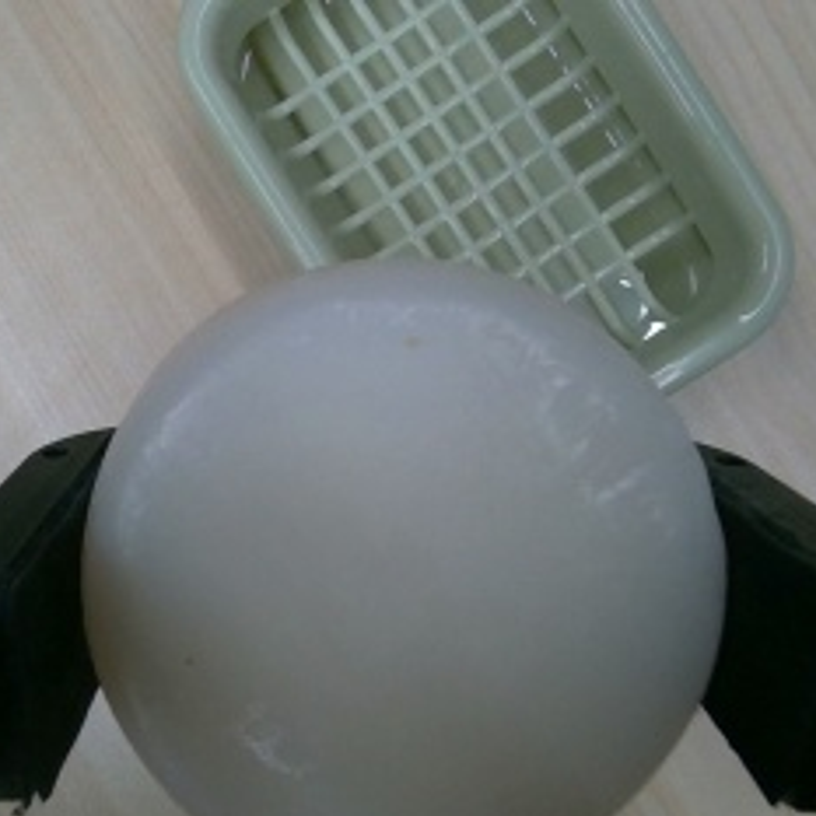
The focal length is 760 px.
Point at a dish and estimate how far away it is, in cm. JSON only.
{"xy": [492, 166], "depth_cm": 16.8}
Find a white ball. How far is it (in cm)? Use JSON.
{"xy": [404, 562], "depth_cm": 7.0}
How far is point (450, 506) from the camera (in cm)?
7.0
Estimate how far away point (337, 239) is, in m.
0.17
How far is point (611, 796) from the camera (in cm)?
7.6
